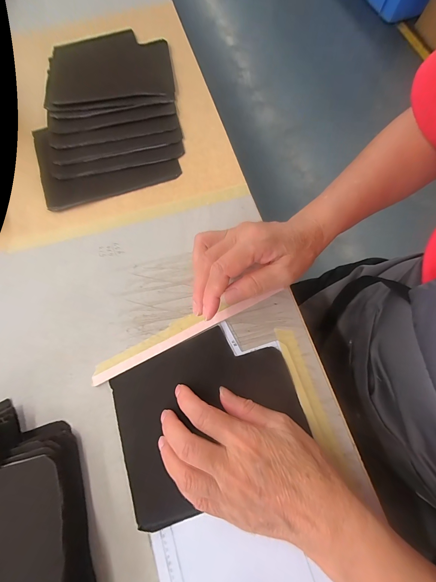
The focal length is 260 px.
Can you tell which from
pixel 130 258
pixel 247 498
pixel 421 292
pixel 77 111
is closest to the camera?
pixel 247 498

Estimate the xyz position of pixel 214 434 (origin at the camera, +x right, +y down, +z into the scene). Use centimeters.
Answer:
(-0.3, 11.8, 21.5)

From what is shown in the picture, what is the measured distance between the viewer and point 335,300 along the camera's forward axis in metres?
0.378

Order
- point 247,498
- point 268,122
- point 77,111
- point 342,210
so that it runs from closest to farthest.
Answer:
point 247,498 → point 342,210 → point 77,111 → point 268,122

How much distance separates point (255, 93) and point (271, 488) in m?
1.646

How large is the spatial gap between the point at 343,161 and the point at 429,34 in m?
0.755

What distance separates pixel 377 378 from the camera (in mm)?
312

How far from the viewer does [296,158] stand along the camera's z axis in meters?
1.266

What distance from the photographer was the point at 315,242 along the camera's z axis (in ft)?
0.837

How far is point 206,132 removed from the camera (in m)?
0.355

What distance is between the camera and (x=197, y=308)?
247 mm

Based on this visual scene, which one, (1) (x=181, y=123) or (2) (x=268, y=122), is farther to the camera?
(2) (x=268, y=122)

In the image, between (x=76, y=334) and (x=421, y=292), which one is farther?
(x=76, y=334)

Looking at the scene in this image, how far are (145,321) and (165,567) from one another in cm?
21.2

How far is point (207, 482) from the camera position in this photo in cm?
20.2

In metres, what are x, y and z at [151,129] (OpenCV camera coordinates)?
(-0.088, -0.214, 0.348)

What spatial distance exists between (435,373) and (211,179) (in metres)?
0.310

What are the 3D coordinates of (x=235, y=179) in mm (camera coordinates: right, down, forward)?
(22, -143, 336)

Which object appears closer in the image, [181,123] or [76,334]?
[76,334]

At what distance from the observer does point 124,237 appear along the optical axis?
31.1 cm

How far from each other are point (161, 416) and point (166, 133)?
0.344 metres

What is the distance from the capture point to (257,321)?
11.13 inches

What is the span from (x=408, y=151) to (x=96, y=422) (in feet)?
1.371
